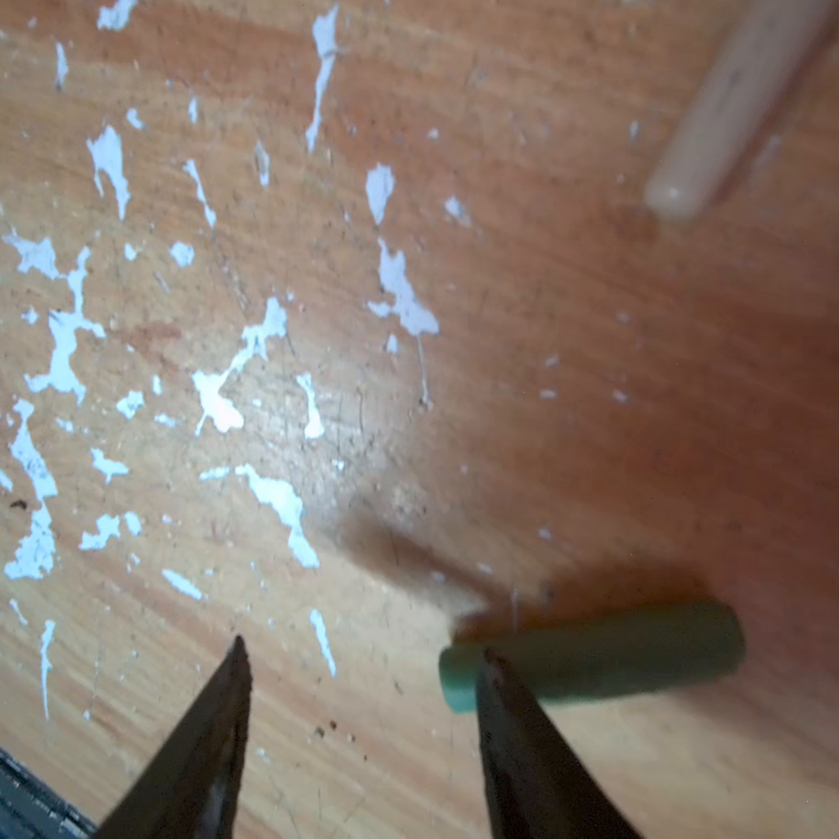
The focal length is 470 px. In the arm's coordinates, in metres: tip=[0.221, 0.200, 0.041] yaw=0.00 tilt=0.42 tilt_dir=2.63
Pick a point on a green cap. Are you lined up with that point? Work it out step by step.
Green cap: pixel (617, 654)
Where the gripper would land: (395, 596)
Gap right in the picture ~ 0.048 m
Gap up in the picture ~ 0.005 m (measured in the arm's xy plane; from this camera angle, the point appears below the landing spot)
Picture right, in the arm's axes = (cos(yaw), sin(yaw)) = (cos(0.00), sin(0.00)) = (1.000, 0.000)
Picture up, in the arm's axes = (-sin(yaw), cos(yaw)) = (0.000, 1.000)
Move = gap right * picture right + gap up * picture up = 0.048 * (1.000, 0.000) + 0.005 * (0.000, 1.000) = (0.048, 0.005) m
Goal = tip + move = (0.221, 0.200) + (0.048, 0.005) = (0.269, 0.205) m
Length of the move = sqrt(0.048**2 + 0.005**2) = 0.048 m
Lined up (within 0.02 m)? 0.048 >= 0.02, so no
